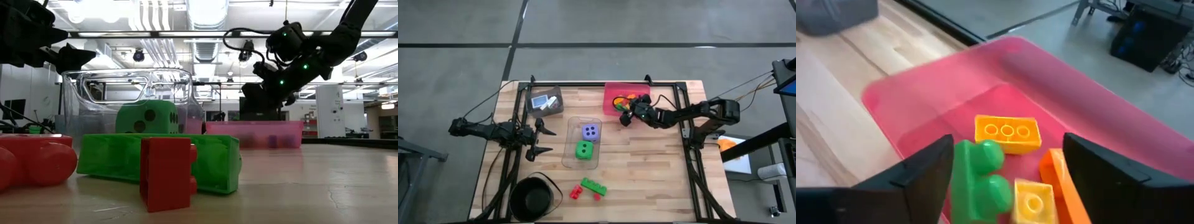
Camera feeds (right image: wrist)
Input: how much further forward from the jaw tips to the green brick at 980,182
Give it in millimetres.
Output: Close to 25 millimetres.
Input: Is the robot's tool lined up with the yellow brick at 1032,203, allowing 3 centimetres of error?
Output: no
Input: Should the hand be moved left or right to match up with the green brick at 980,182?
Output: Left, I think.
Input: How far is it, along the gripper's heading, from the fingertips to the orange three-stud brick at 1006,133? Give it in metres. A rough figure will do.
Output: 0.09 metres ahead.
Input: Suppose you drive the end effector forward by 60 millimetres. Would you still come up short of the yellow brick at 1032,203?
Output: no
